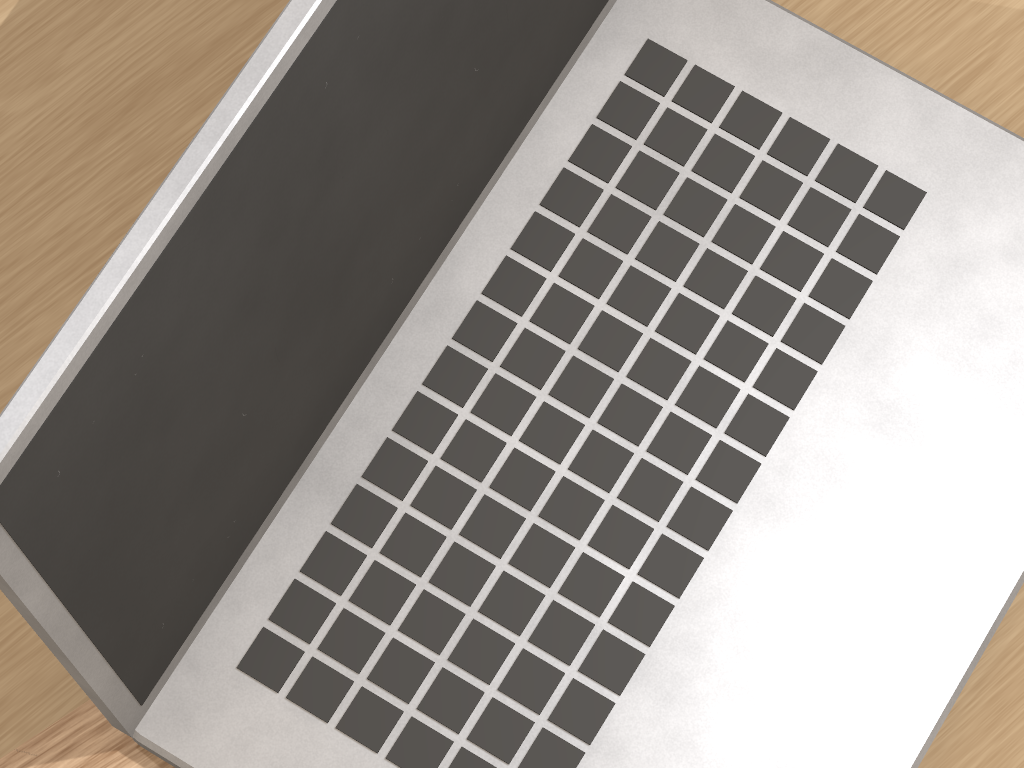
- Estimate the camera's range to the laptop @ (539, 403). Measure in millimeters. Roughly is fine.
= 999
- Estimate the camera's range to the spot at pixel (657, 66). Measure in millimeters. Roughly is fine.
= 1038
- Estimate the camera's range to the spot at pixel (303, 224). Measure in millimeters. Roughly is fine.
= 887
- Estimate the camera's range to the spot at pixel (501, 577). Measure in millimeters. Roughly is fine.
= 979
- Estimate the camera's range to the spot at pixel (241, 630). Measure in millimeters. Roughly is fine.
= 974
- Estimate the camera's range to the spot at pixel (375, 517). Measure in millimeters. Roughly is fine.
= 985
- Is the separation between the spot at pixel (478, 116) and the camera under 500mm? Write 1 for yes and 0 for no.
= 0
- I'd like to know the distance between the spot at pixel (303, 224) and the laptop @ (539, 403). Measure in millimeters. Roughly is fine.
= 144
